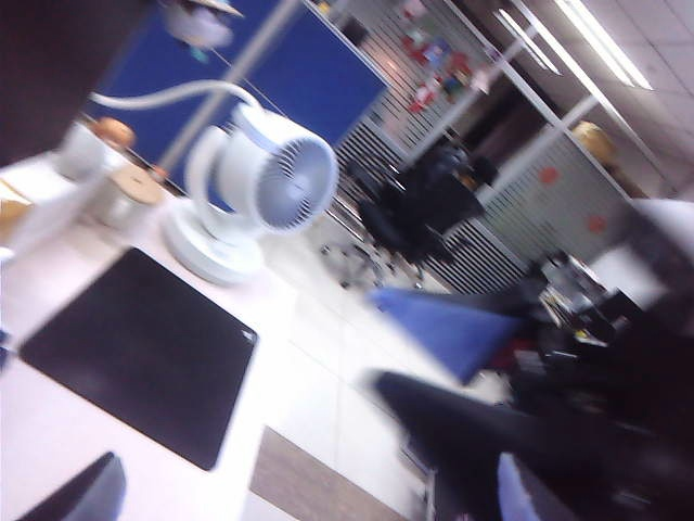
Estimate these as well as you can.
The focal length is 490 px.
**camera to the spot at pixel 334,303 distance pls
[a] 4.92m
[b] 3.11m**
[b] 3.11m

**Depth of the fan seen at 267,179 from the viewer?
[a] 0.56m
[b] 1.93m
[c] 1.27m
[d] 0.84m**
[d] 0.84m

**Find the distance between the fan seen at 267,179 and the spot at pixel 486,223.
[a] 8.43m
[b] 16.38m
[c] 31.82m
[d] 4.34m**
[d] 4.34m

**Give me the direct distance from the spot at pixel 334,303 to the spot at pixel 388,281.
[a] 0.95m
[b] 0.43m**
[a] 0.95m

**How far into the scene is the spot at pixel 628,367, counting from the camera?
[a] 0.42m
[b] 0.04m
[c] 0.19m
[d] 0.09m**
[c] 0.19m

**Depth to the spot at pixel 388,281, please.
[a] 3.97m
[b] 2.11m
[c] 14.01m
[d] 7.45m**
[a] 3.97m

